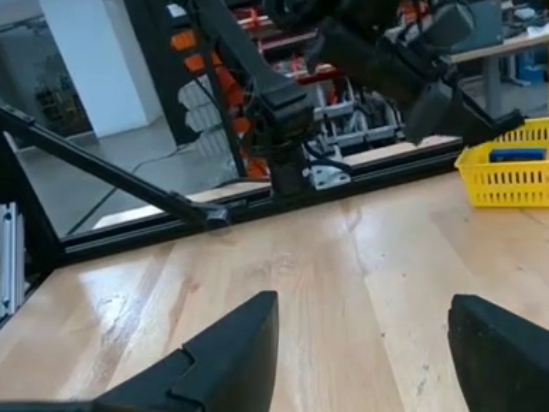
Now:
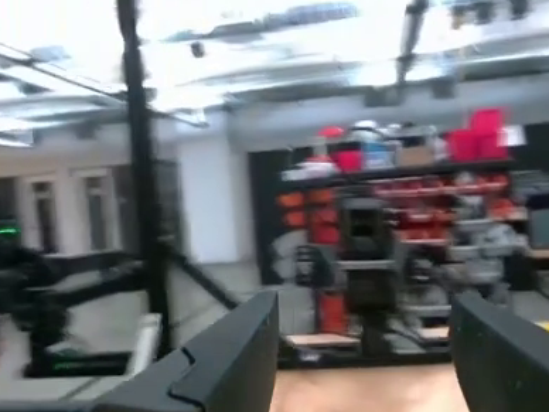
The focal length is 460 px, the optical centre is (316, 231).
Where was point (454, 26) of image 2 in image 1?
out of view
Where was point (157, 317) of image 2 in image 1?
[11, 208]
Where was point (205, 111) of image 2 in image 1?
out of view
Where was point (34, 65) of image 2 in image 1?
out of view
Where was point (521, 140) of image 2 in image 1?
out of view
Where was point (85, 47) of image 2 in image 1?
out of view
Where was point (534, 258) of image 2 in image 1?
[452, 63]
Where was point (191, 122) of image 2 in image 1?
out of view
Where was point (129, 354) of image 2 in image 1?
[3, 256]
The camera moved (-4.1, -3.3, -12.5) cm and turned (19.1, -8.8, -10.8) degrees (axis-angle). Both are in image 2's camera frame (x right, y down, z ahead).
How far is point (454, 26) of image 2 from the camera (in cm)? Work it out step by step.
Match in image 1: out of view, so can't triangulate
Depth ~ 392.9 cm
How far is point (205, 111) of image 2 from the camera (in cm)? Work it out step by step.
Match in image 1: out of view, so can't triangulate
Depth ~ 512.6 cm
